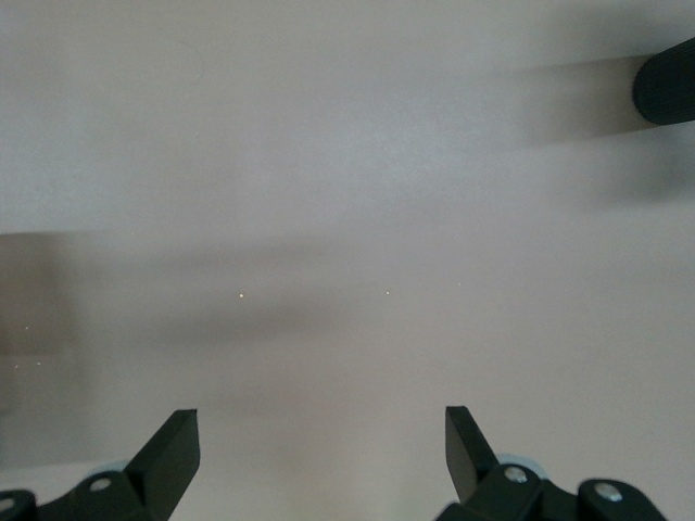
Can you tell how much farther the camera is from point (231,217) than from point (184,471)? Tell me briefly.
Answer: Approximately 43.9 centimeters.
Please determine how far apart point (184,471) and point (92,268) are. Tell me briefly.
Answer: Around 54.5 centimeters.
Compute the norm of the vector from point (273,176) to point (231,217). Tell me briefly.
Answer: approx 8.1 centimeters
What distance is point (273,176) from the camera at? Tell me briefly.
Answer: Looks like 57.2 centimeters.
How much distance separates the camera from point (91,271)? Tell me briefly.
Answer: Close to 58.8 centimeters.
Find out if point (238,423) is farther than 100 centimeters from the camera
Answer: No.
